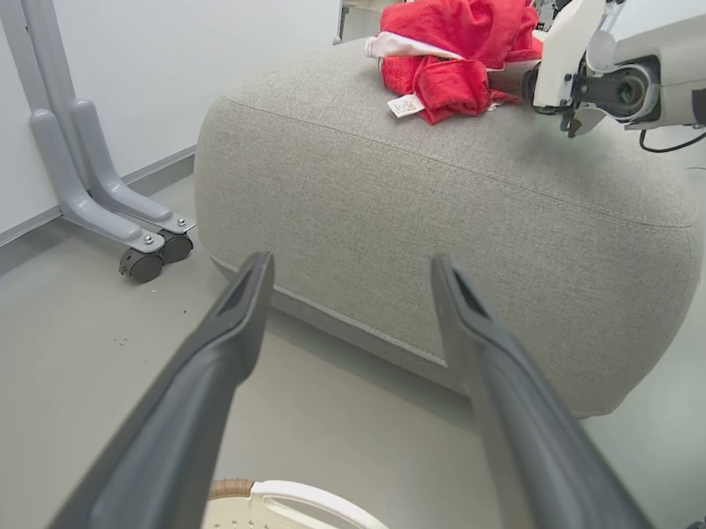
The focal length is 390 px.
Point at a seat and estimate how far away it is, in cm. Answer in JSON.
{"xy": [436, 192], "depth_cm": 35.6}
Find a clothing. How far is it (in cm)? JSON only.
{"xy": [460, 49], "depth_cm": 39.8}
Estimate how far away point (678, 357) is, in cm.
62.8
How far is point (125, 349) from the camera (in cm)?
53.1
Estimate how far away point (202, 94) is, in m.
0.862
